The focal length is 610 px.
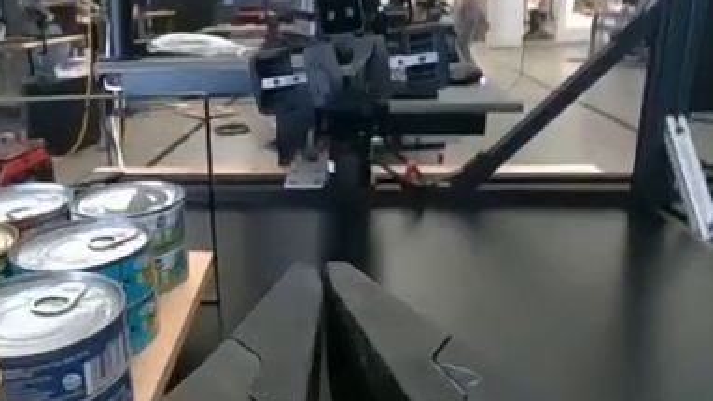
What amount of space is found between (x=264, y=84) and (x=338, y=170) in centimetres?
21.7

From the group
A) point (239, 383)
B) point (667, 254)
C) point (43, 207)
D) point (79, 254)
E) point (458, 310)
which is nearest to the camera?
point (239, 383)

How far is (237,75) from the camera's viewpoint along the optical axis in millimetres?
1226

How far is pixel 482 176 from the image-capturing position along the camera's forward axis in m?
0.801

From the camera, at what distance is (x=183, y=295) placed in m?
0.431

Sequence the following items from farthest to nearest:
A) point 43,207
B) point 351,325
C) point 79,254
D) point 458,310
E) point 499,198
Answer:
point 499,198 → point 458,310 → point 43,207 → point 79,254 → point 351,325

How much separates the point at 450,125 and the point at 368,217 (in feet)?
1.741

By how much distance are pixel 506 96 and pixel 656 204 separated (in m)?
0.545

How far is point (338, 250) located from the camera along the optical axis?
2.147ft

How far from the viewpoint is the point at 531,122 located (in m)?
0.771

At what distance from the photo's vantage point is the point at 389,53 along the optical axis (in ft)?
1.935

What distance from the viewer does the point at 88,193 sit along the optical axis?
1.485 ft

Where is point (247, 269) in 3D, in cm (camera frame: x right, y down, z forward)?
(-11.1, 6.9, 60.3)

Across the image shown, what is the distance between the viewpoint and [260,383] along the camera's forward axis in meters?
0.063

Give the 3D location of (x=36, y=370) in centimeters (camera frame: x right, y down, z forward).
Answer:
(-13.6, 7.3, 24.2)

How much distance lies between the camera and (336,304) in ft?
0.293

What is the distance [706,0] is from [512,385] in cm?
78.6

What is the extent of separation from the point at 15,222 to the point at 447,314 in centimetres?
34.8

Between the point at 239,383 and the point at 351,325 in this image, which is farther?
the point at 351,325

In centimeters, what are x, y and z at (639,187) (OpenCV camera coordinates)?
(33.7, -1.7, 78.5)

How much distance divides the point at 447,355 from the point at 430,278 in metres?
0.527

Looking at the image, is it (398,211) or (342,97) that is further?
(398,211)

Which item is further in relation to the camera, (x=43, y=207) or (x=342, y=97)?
(x=342, y=97)
